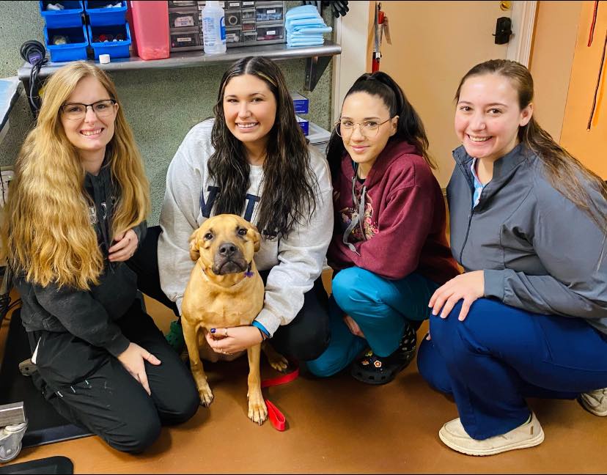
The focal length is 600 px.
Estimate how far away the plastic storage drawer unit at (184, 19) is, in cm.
218.6
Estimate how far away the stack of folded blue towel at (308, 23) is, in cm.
224.4
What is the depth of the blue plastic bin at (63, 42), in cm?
207.0
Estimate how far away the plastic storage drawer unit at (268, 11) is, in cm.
230.3
